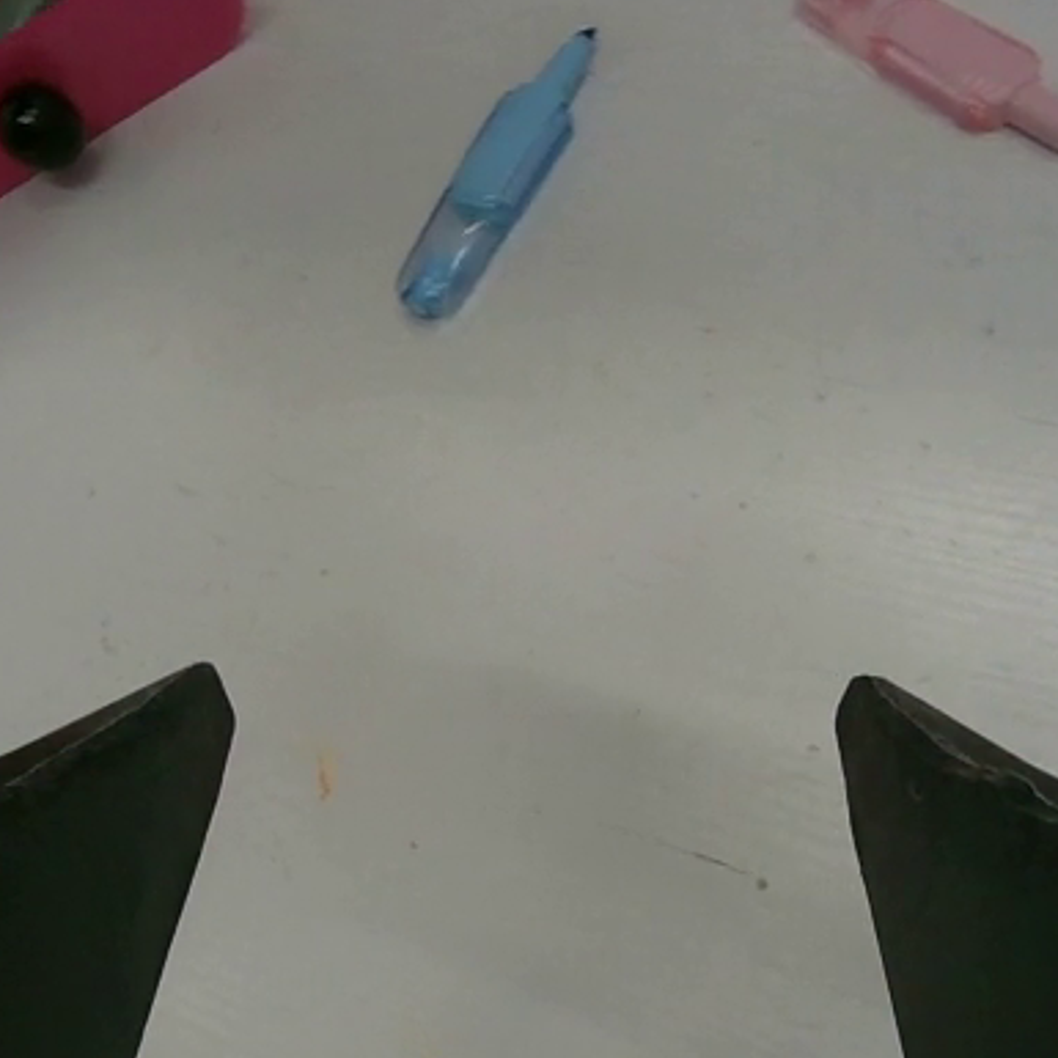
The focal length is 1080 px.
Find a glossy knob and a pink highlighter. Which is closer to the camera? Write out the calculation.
Glossy knob: pixel (39, 127), depth ~ 38.2 cm
Pink highlighter: pixel (974, 72), depth ~ 30.7 cm
Compare the depths: 30.7 < 38.2
Closer: pink highlighter
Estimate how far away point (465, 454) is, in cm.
31.9
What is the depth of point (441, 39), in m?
0.385
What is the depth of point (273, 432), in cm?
34.2
